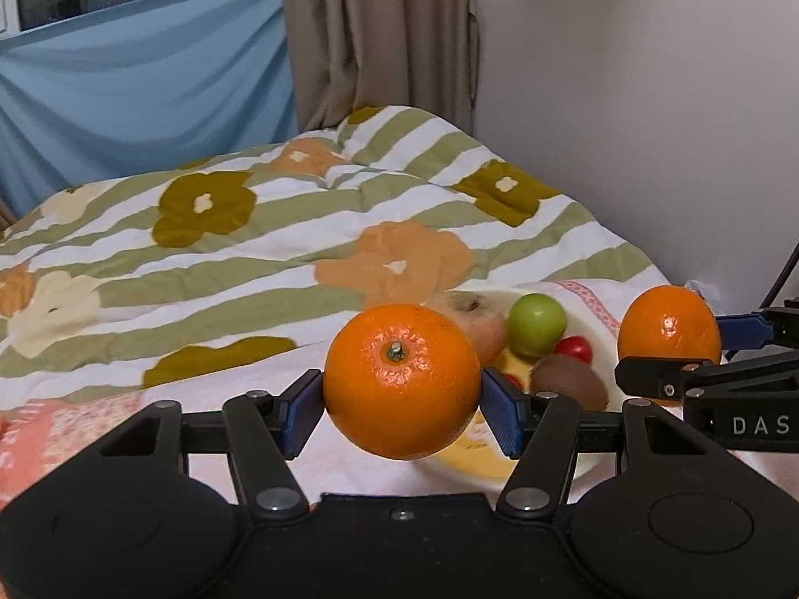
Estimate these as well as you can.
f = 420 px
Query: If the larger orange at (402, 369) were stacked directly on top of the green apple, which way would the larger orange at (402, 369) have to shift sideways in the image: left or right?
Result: right
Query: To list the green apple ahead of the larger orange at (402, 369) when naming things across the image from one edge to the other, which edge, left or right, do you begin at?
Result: right
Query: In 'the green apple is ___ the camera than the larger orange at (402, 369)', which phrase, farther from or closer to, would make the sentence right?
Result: farther from
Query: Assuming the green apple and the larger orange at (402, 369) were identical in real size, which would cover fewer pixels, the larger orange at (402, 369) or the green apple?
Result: the green apple
